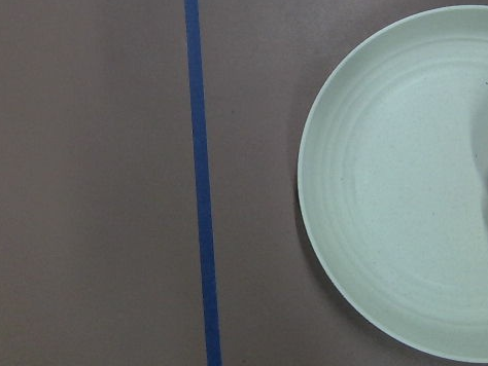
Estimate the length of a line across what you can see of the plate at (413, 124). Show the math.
Real size ≈ 23.1 cm
Edges: (449, 7), (449, 358)
Size in the image = 358 - 7 = 351 px
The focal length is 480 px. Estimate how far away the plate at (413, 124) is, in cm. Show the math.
Depth = focal length * real size / size in the image = 480 * 23.1 / 351 = 31.6 cm
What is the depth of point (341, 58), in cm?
34.5
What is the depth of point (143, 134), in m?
0.347
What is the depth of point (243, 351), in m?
0.331
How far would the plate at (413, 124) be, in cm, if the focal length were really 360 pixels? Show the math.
Depth = focal length * real size / size in the image = 360 * 23.1 / 351 = 23.7 cm
